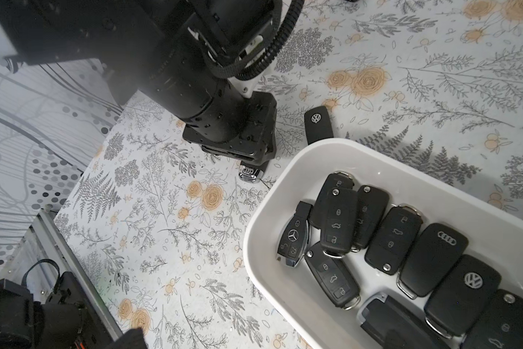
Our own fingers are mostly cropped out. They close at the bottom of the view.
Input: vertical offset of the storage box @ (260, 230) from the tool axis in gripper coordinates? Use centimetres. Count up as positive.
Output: -6.2
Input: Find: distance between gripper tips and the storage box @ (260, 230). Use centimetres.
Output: 18.3
